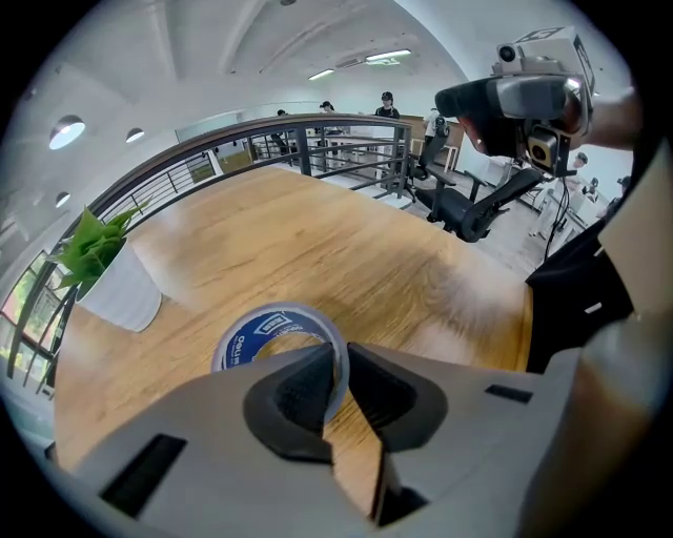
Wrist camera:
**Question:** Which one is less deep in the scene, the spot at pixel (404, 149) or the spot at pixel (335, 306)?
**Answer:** spot at pixel (335, 306)

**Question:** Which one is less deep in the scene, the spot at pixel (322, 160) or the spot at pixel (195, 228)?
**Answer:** spot at pixel (195, 228)

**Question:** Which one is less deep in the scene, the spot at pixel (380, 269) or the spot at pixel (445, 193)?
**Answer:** spot at pixel (380, 269)

